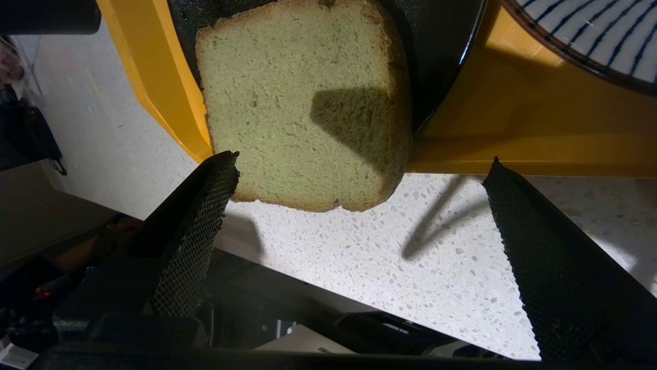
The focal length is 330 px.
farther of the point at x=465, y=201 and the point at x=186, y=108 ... The point at x=186, y=108
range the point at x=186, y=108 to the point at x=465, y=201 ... 23.1 centimetres
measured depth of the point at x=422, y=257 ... 18.6 centimetres
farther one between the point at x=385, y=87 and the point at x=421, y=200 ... The point at x=421, y=200
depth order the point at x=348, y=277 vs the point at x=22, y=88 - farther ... The point at x=22, y=88
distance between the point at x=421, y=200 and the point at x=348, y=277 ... 9.5 centimetres
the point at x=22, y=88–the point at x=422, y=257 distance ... 75.9 centimetres
